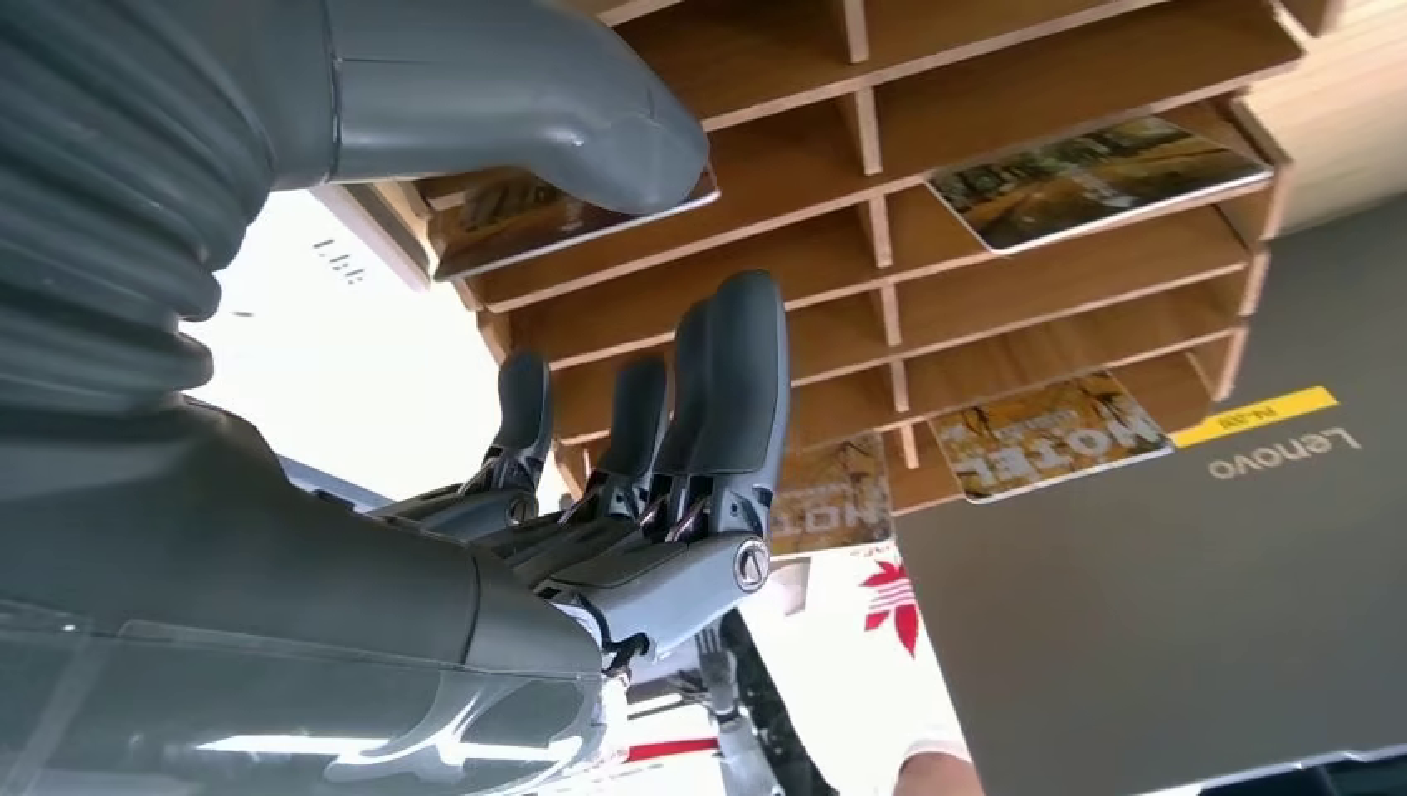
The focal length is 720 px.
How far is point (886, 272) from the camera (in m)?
0.181
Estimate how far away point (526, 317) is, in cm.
19.7
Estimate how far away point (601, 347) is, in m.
0.188
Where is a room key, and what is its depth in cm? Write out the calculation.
Location: (1097, 181)
Opposite edges: (957, 215), (1213, 142)
Size in the image = √((1213 - 957)² + (215 - 142)²) = 266 px
True size ≈ 5.4 cm
Distance = focal length · true size / size in the image = 720 · 5.4 / 266 = 14.6 cm
